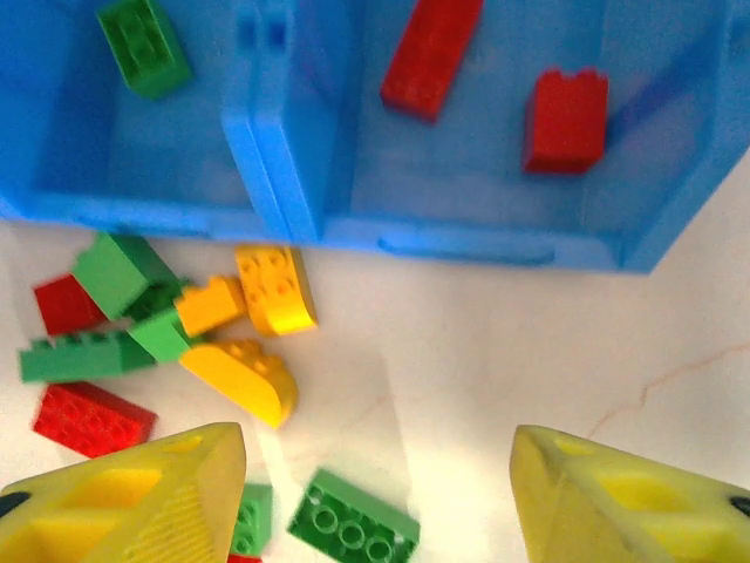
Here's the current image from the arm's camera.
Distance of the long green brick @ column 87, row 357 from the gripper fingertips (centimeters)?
22.2
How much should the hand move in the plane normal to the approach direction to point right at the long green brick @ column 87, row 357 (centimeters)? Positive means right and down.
[-15.9, 7.7]
